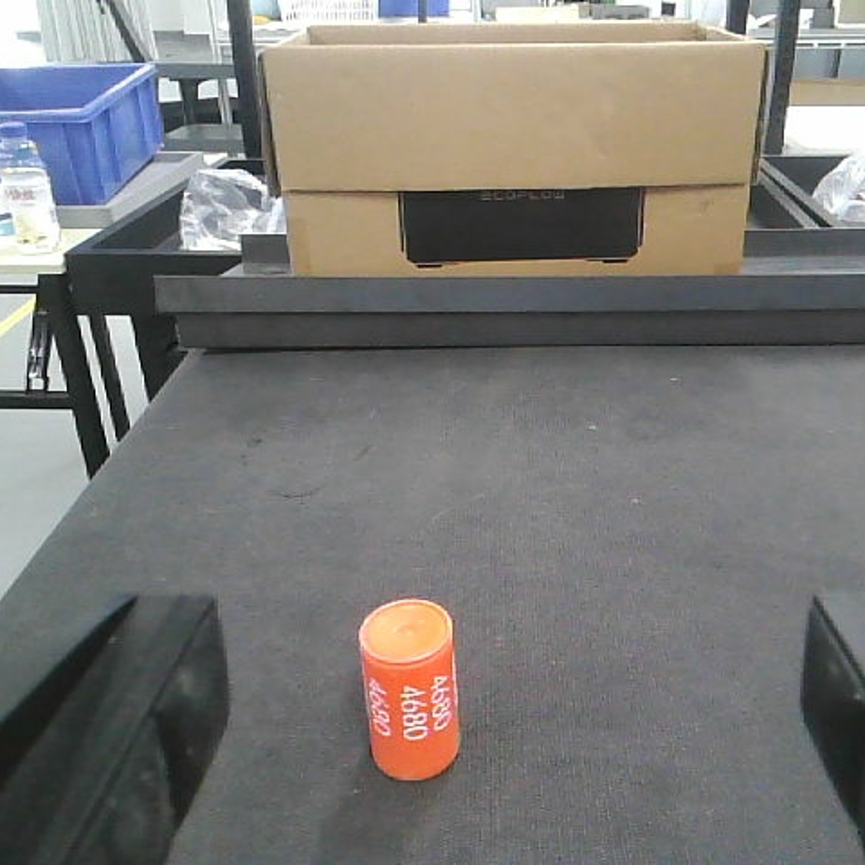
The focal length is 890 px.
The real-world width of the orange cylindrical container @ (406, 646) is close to 4 centimetres.
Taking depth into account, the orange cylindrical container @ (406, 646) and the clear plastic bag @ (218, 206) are 108 centimetres apart.
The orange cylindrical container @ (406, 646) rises 8 centimetres from the table.
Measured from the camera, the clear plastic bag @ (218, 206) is 134 centimetres away.
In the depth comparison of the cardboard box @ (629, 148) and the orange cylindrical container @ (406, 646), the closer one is the orange cylindrical container.
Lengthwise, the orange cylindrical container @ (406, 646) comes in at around 9 centimetres.
